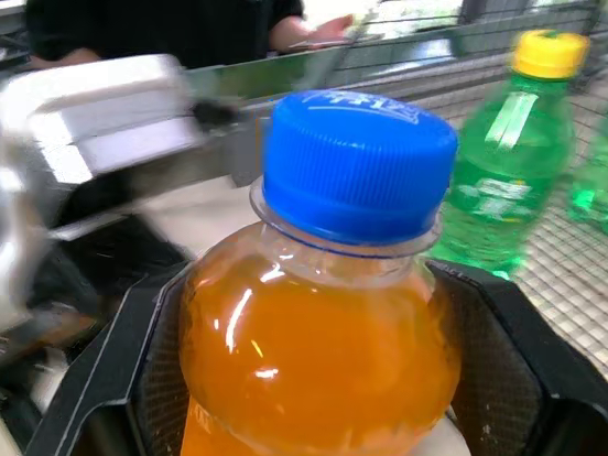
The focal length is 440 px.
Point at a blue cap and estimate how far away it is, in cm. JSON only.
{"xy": [357, 171], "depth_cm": 5.9}
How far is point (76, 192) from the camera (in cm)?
10.0
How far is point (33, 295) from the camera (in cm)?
14.2
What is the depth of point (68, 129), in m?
0.098
